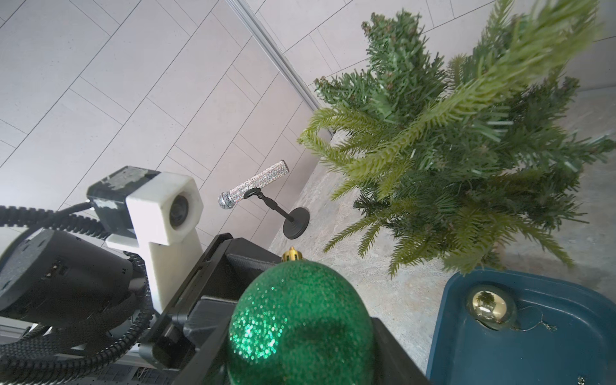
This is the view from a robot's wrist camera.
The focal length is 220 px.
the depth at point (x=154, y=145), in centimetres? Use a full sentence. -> The range from the camera to point (x=154, y=145) is 63.4 centimeters.
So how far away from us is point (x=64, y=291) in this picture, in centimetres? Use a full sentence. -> From the viewpoint of this photo, point (x=64, y=291) is 15.5 centimeters away.
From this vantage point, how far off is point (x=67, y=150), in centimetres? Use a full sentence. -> The camera sees point (x=67, y=150) at a depth of 54.1 centimeters.
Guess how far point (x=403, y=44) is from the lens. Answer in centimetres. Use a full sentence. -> Point (x=403, y=44) appears at a camera distance of 14.0 centimeters.
